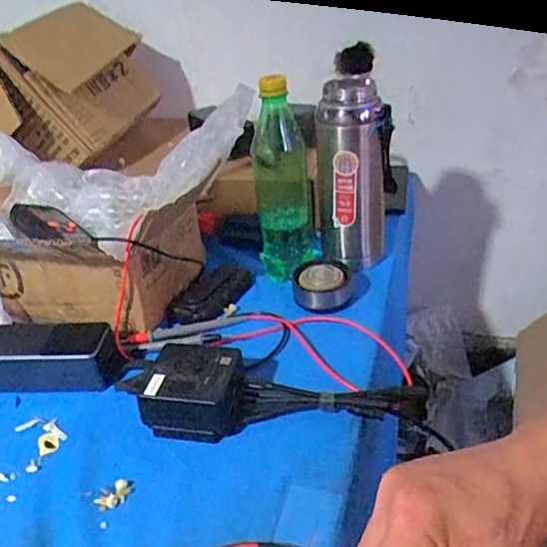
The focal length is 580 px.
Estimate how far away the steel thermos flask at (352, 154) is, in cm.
67.9
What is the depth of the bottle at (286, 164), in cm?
66.5
